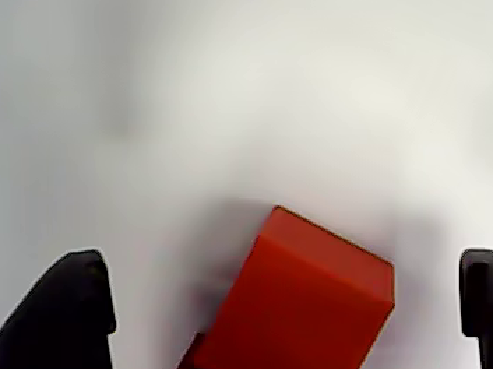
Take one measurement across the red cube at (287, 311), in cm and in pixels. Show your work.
True size ≈ 2.3 cm
Endpoints: (234, 283), (366, 353)
Size in the image = √((366 − 234)² + (353 − 283)²) = 149 px
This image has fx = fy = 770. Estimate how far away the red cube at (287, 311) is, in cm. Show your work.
Distance from the camera = focal length × true size / size in the image = 770 × 2.3 / 149 = 11.9 cm
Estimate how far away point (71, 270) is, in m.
0.097
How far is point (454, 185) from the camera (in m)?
0.123
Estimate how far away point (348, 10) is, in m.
0.114
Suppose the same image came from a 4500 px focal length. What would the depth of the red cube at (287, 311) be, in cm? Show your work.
Distance from the camera = focal length × true size / size in the image = 4500 × 2.3 / 149 = 69.5 cm
